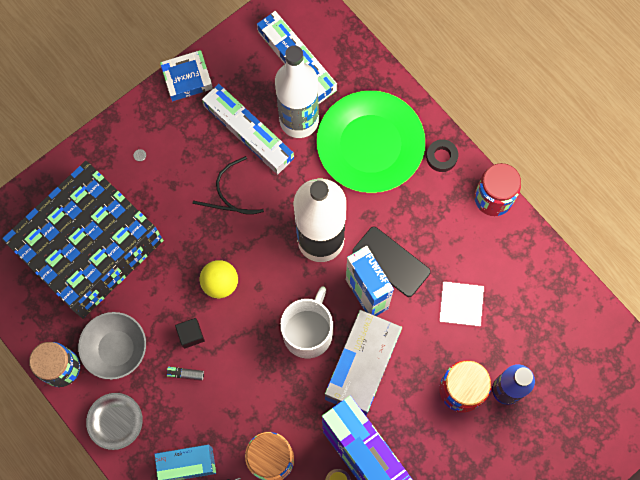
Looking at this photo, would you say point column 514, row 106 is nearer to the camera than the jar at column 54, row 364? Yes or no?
No.

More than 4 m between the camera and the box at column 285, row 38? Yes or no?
No.

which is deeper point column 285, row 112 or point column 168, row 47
Point column 168, row 47.

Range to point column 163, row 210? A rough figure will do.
2.0 m.

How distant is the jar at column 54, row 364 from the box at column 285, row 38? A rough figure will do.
0.8 m.

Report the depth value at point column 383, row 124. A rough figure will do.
2.1 m.

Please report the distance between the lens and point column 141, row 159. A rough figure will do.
2.1 m.

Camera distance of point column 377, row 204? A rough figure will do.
2.0 m.

